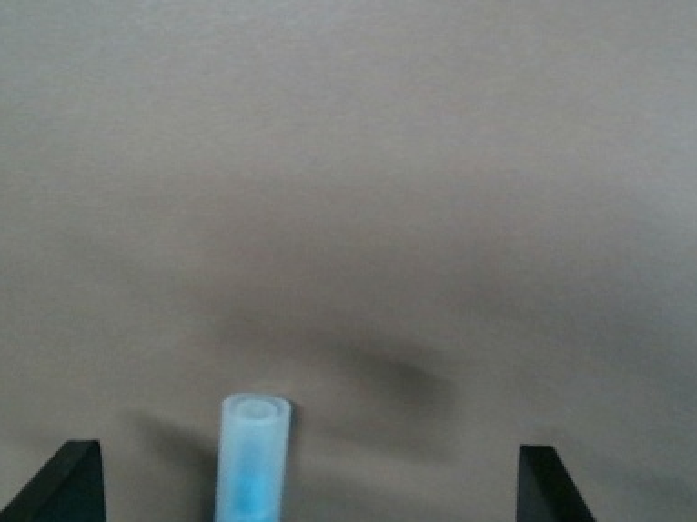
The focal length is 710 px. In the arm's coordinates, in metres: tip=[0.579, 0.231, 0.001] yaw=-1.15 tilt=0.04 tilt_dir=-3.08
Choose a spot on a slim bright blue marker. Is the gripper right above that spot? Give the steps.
Slim bright blue marker: at (248, 513)
Going straight down, the gripper lands at: (320, 448)
Offset right in the picture ≈ -0.017 m
Offset up in the picture ≈ -0.013 m
Picture right, in the arm's axes = (cos(yaw), sin(yaw)) = (cos(-1.15), sin(-1.15)) = (0.408, -0.913)
Picture up, in the arm's axes = (-sin(yaw), cos(yaw)) = (0.913, 0.408)
Move = offset right · picture right + offset up · picture up = -0.017 · (0.408, -0.913) + (-0.013) · (0.913, 0.408) = (-0.019, 0.010) m
New position = tip + move = (0.579, 0.231) + (-0.019, 0.010) = (0.560, 0.241) m
Distance to move = √((-0.019)² + 0.010²) = 0.021 m
Lined up (within 0.02 m)? 0.021 ≥ 0.02, so no
